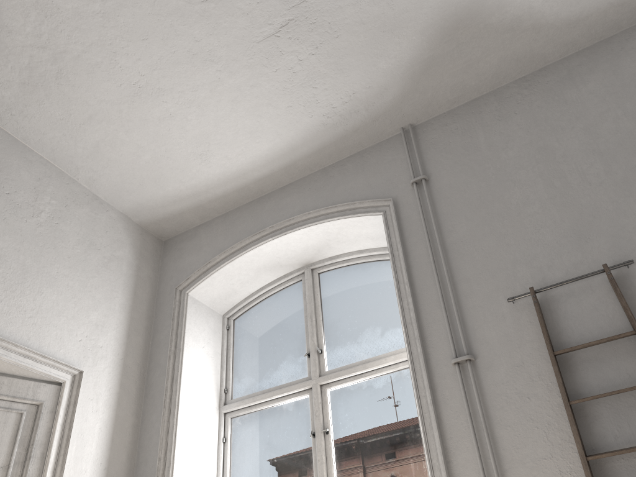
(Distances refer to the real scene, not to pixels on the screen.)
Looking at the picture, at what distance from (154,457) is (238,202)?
2.12 meters

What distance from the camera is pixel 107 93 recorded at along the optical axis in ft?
12.4

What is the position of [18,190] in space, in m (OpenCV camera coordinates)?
(-2.12, -0.37, 3.89)

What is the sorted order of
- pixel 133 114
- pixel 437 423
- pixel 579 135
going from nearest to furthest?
pixel 437 423, pixel 579 135, pixel 133 114

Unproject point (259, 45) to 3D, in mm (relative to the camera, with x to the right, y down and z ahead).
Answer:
(-376, -1279, 3566)

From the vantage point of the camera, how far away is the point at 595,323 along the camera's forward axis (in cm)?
283

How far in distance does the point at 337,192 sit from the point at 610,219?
6.33 feet

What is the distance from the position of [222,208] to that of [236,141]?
0.80 meters

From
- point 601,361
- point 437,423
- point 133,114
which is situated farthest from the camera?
point 133,114

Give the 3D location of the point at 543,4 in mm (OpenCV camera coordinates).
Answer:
(1421, -1506, 3468)

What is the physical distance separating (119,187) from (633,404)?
3866 mm

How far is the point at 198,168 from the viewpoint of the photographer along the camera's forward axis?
4.42 metres

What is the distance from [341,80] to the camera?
12.6ft

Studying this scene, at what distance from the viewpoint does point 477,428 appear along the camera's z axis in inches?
113

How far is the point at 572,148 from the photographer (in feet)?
11.2

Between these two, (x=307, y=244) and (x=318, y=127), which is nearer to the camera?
(x=318, y=127)

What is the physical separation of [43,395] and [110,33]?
2340mm

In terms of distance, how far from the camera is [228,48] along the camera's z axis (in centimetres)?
357

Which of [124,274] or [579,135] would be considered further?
[124,274]

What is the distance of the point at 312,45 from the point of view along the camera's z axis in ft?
11.8

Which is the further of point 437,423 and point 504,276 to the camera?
point 504,276

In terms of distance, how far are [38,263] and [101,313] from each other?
1.98 feet

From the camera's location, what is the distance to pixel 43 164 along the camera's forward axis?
13.7 ft
